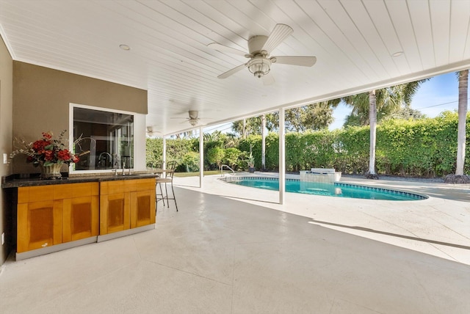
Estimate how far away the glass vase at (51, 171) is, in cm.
286.5
